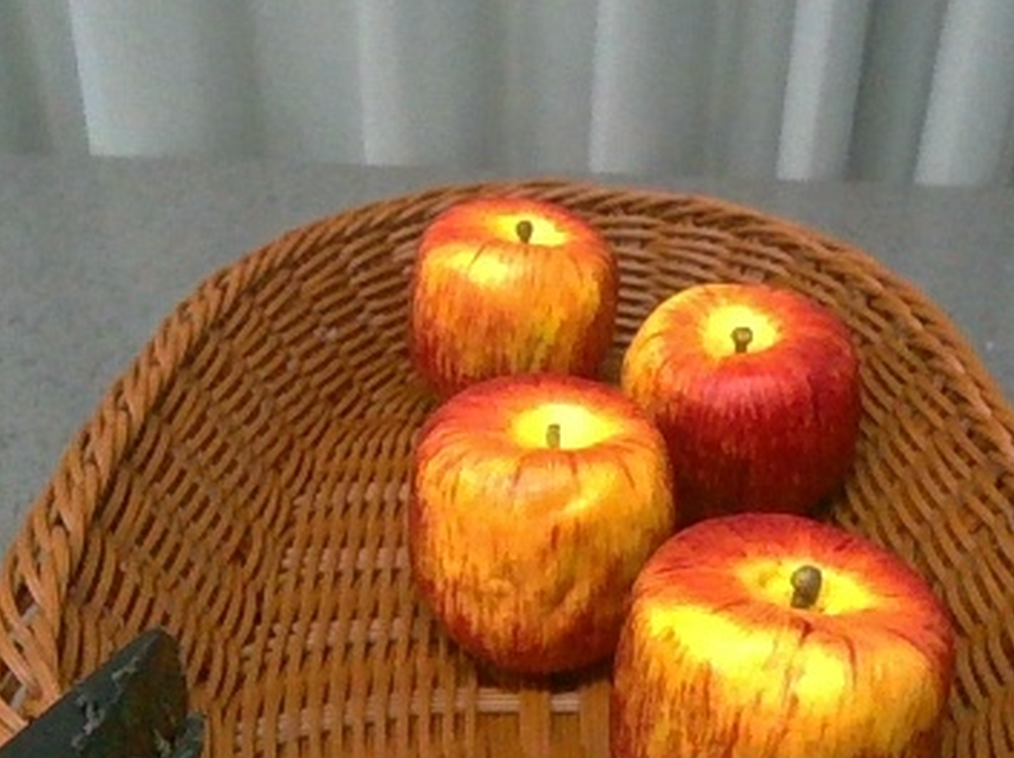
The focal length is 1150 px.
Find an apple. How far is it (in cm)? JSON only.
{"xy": [782, 658], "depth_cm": 20.3}
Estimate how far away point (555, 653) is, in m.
0.274
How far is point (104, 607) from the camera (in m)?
0.251
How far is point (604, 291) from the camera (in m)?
0.362
